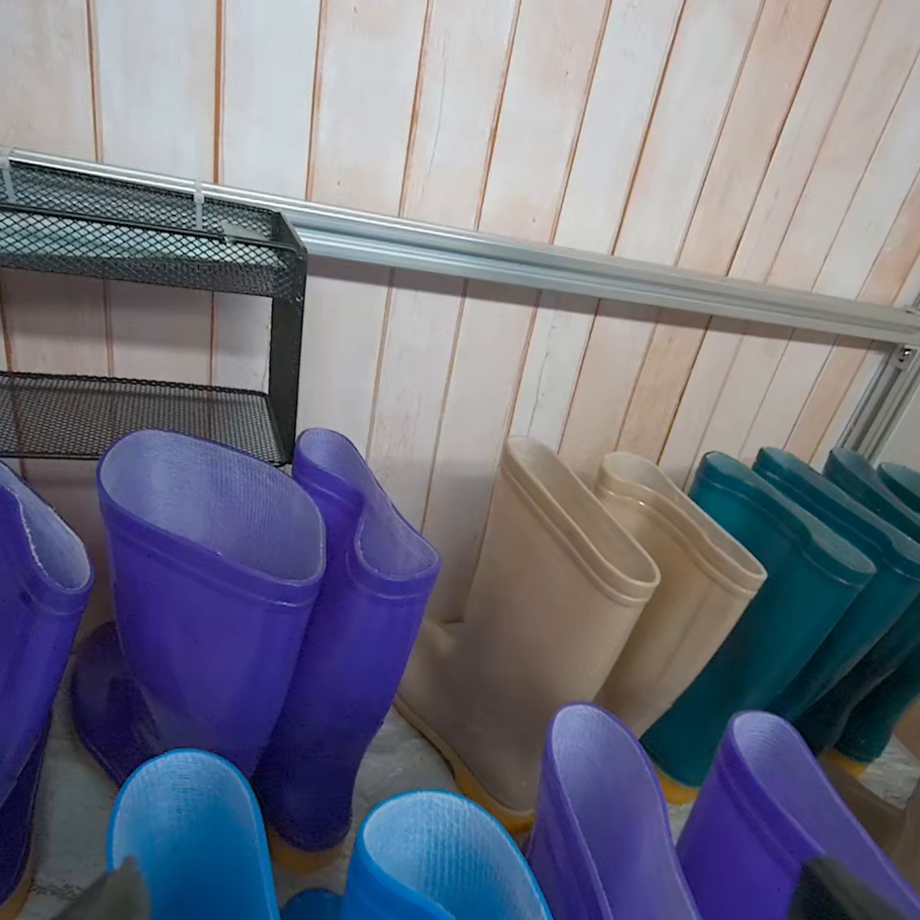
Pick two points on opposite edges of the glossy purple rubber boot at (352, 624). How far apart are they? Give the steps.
True span ≈ 25.3 cm
Endpoints: (323, 852), (372, 473)
Apparent span = √((372 − 323)² + (852 − 473)²) = 382 px
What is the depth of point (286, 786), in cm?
43.8
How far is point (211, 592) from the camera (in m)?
0.327
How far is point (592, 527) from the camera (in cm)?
42.7
